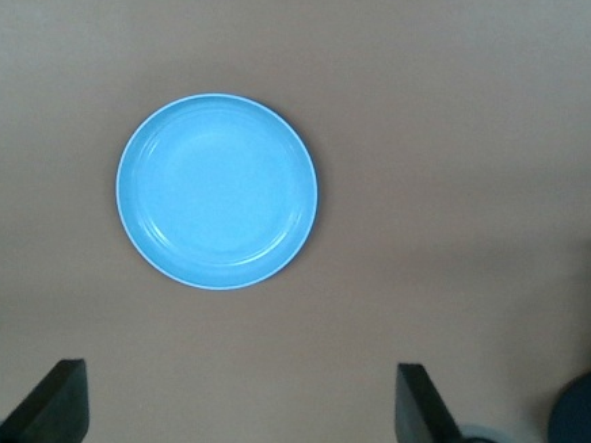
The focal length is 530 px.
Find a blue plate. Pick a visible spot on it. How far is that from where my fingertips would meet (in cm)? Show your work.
Where the fingertips would meet: pixel (246, 375), depth ≈ 16.4 cm
Blue plate: pixel (216, 188), depth ≈ 53.9 cm
Forward = object depth - fingertip depth = 53.9 - 16.4 = 37.5 cm
Right of the fingertips ≈ -5.6 cm
Down from the fingertips ≈ -5.6 cm
Distance = sqrt(forward^2 + right^2 + down^2) = sqrt(37.5^2 + (-5.6)^2 + (-5.6)^2) = 38.3 cm
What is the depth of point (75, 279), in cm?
56.7
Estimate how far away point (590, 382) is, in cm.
56.8
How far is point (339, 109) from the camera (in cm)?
52.7
